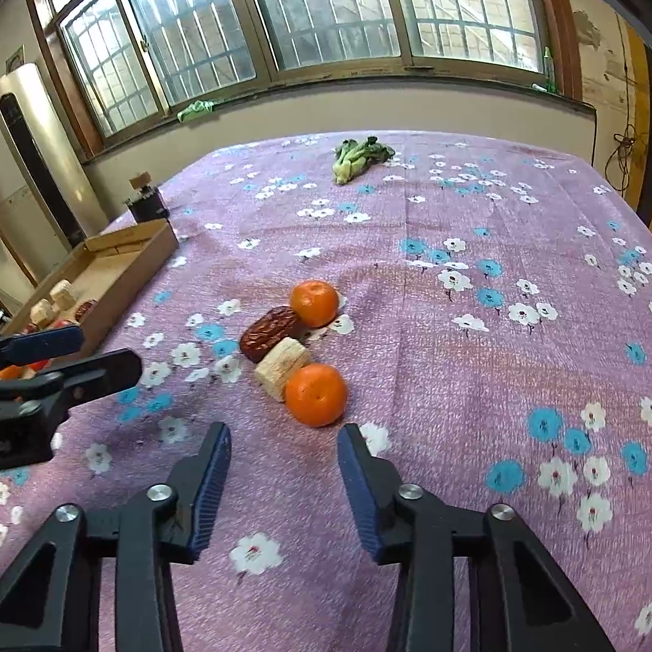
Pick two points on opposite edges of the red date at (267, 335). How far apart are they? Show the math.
Physical size ≈ 4.5 cm
Endpoints: (242, 353), (298, 316)
Size in pixels = √((298 − 242)² + (353 − 316)²) = 67 px
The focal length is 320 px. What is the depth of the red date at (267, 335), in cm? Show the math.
Distance = focal length × physical size ÷ size in pixels = 320 × 4.5 ÷ 67 = 21.5 cm
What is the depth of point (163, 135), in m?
1.35
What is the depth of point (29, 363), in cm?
15.5
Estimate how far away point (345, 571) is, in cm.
12.3
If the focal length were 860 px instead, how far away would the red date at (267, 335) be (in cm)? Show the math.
Distance = focal length × physical size ÷ size in pixels = 860 × 4.5 ÷ 67 = 57.8 cm
